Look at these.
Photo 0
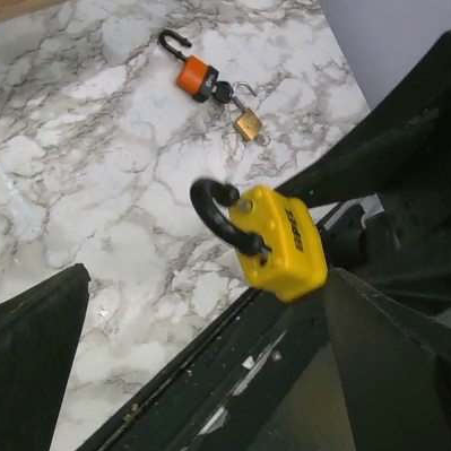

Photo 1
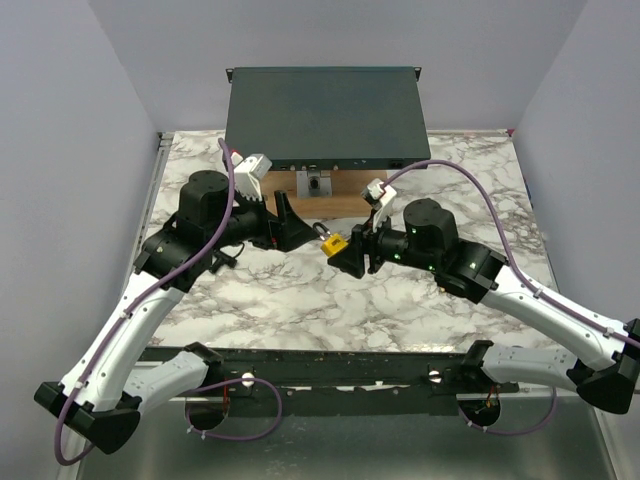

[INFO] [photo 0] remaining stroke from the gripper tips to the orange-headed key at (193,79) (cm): 39.2
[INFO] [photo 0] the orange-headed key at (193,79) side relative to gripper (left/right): left
